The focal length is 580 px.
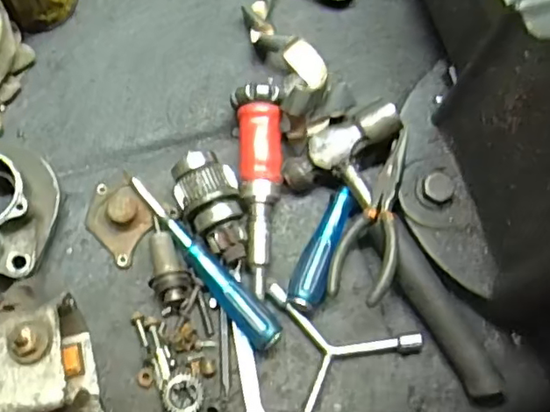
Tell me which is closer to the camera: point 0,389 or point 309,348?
point 0,389

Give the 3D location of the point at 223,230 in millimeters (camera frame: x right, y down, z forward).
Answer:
(-43, 20, 471)

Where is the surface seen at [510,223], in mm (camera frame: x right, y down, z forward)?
(172, 13, 442)

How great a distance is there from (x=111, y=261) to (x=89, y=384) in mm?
167

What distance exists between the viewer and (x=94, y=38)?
55.4 centimetres

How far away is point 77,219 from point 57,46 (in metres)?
0.178

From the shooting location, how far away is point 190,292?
481mm

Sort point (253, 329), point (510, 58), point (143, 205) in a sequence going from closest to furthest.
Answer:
point (510, 58), point (253, 329), point (143, 205)

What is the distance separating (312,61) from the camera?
524mm

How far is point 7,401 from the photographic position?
280 millimetres

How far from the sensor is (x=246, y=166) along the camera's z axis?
0.492 m

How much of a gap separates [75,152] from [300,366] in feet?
0.909

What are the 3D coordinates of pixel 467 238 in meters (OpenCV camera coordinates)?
(0.155, 0.027, 0.484)

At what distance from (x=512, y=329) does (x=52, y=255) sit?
15.39 inches

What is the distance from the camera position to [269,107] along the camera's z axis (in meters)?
0.498

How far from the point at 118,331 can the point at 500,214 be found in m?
0.319

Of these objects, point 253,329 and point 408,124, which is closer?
point 253,329

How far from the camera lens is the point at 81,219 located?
50.3cm

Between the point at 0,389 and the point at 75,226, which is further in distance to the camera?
the point at 75,226

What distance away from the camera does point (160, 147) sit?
20.87 inches

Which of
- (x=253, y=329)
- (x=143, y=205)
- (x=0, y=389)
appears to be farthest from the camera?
(x=143, y=205)

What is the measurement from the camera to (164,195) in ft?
1.694

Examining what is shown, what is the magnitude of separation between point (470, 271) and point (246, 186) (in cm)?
19.4
